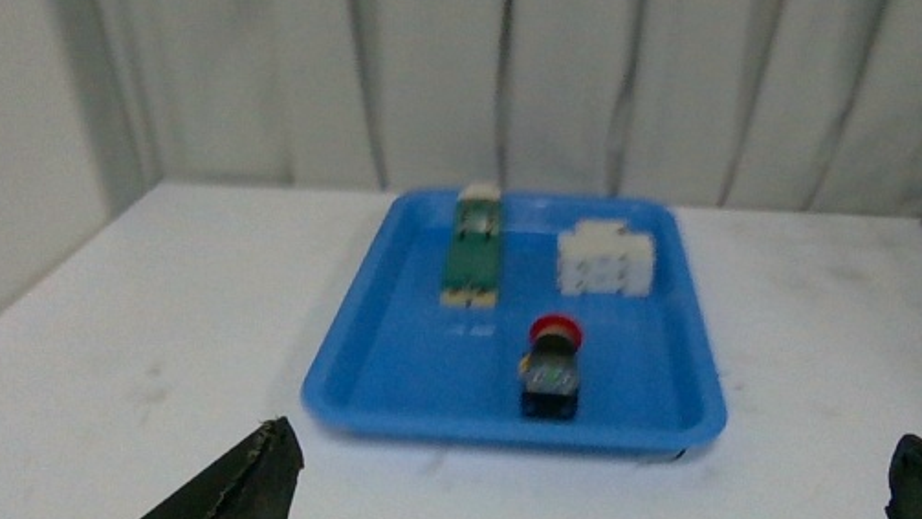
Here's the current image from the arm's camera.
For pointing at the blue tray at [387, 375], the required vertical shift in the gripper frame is down.
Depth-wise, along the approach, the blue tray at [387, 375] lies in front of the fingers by 33.4 centimeters.
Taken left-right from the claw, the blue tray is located 9.8 centimeters to the left.
